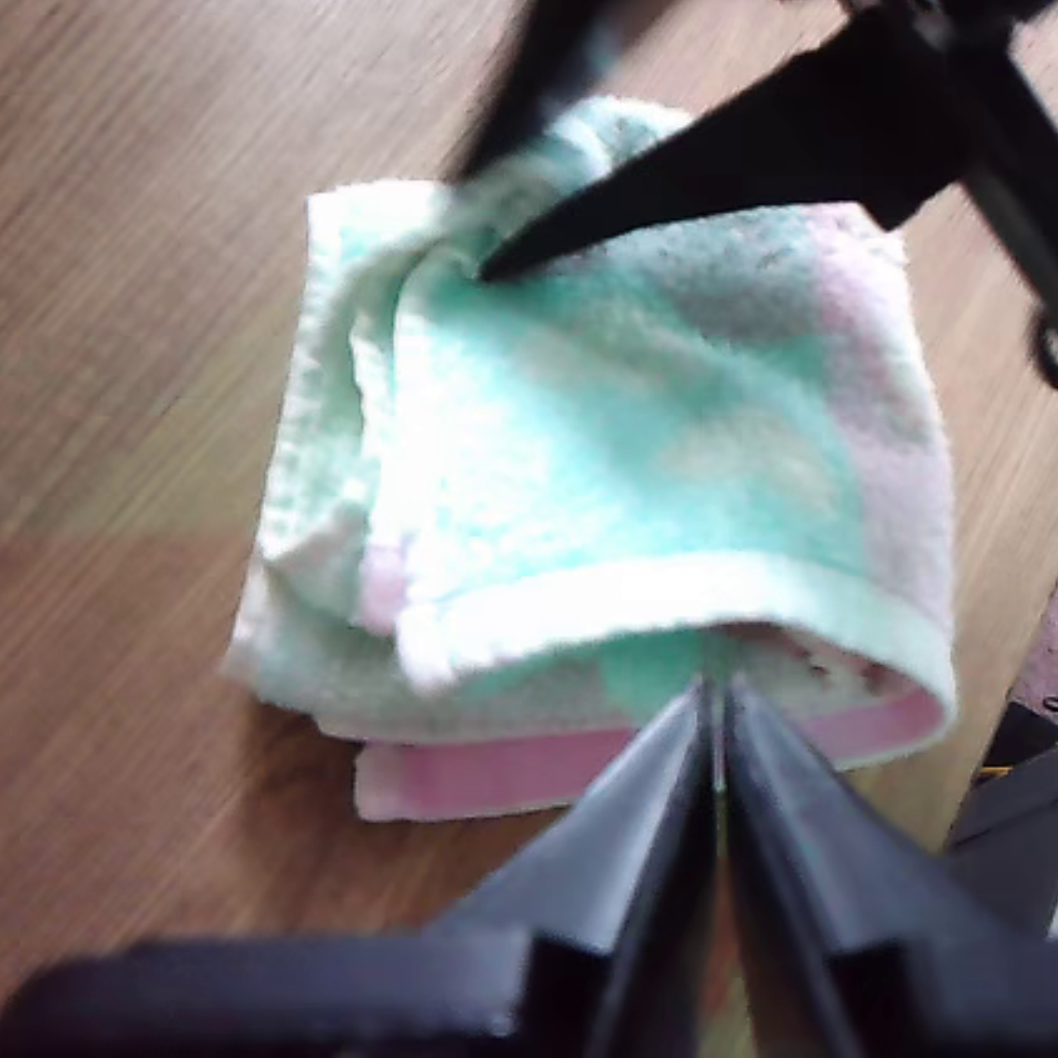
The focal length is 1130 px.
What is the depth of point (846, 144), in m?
0.17
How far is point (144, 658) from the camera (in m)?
0.21
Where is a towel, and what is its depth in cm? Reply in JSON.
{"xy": [615, 475], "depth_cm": 18.4}
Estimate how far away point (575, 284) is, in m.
0.21
